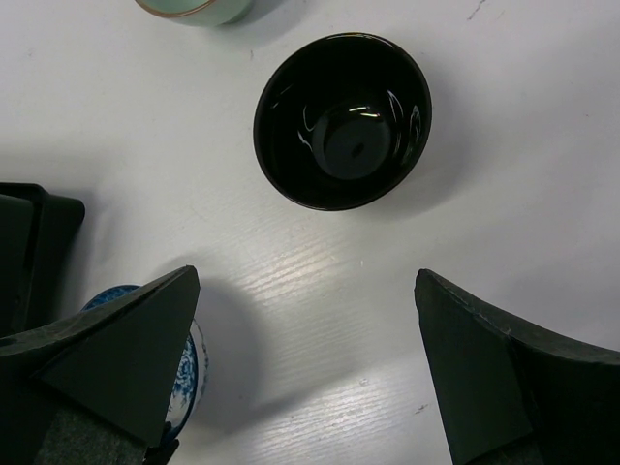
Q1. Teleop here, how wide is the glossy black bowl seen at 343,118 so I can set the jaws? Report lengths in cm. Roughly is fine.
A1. 11

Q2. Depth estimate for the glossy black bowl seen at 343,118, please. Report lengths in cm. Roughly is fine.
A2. 28

